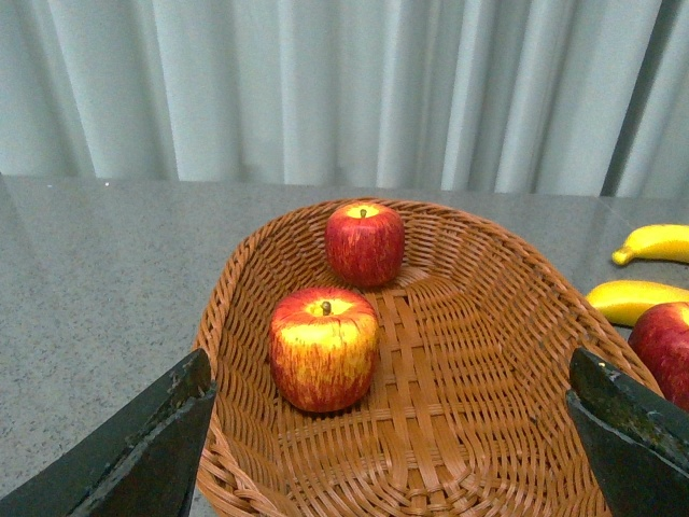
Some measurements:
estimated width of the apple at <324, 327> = 6.3 cm
